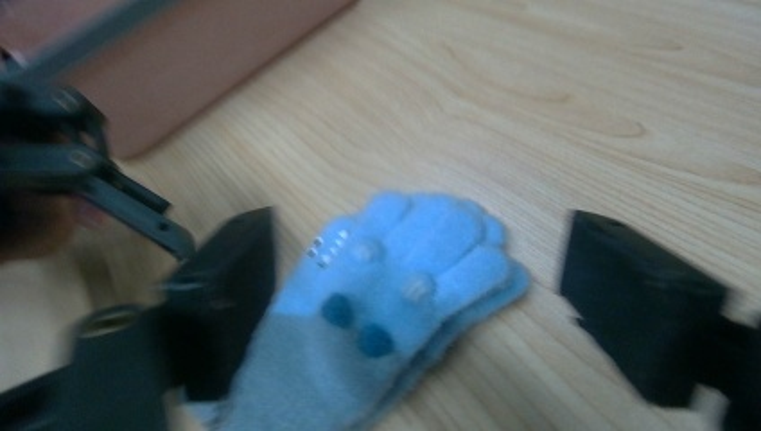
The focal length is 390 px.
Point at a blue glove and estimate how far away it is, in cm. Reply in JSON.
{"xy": [395, 297], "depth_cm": 16.3}
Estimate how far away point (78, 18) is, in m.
0.353
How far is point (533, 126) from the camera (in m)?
0.210
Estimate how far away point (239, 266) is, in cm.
7.5
